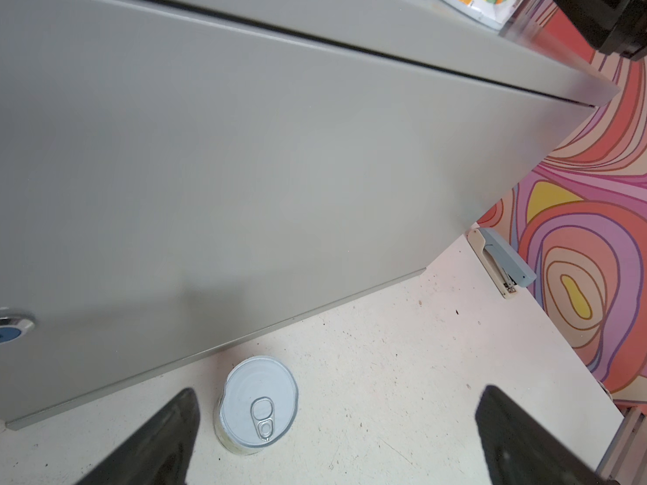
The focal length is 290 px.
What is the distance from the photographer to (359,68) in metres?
0.12

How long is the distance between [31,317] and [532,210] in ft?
2.69

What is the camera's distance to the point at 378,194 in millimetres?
226

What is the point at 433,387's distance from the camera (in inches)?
16.54

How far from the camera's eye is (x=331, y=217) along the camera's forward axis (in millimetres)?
221

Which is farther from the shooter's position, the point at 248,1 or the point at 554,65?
the point at 554,65

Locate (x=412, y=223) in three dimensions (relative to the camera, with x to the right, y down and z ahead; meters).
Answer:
(0.098, -0.019, 0.313)

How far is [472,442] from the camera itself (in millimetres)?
395

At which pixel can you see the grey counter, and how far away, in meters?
[234,164], 0.139 meters

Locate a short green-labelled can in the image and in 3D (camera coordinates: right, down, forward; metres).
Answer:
[258, 403], at (-0.060, 0.142, 0.280)

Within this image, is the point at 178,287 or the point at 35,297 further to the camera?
the point at 178,287

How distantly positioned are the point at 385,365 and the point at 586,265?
50.8 centimetres

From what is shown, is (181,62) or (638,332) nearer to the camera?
(181,62)

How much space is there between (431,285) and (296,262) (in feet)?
1.19

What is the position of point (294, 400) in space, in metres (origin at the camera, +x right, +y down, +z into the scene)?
(-0.027, 0.146, 0.292)

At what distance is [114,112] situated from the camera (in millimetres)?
100

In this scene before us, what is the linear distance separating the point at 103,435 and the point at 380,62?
0.36 metres

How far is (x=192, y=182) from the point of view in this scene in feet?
0.45

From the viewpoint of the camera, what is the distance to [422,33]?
12.5cm
